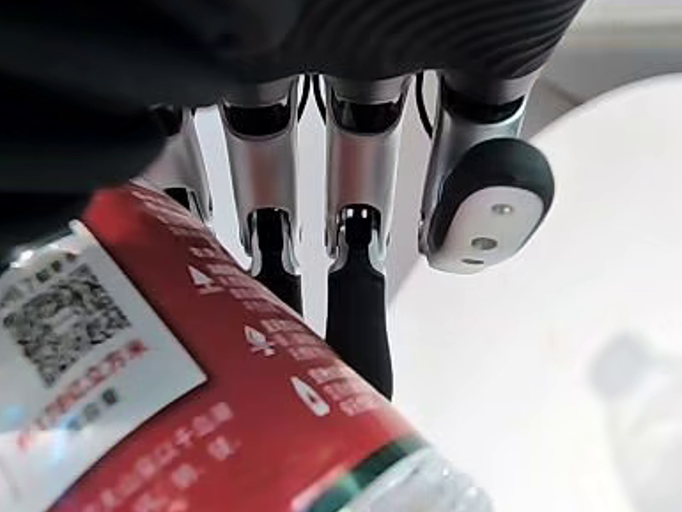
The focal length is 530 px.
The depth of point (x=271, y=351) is 2.7 inches.
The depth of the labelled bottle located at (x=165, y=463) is 2.3 inches.
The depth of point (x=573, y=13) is 2.9 inches.
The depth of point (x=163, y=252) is 3.0 inches.
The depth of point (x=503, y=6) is 2.7 inches.
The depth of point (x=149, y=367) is 2.5 inches.
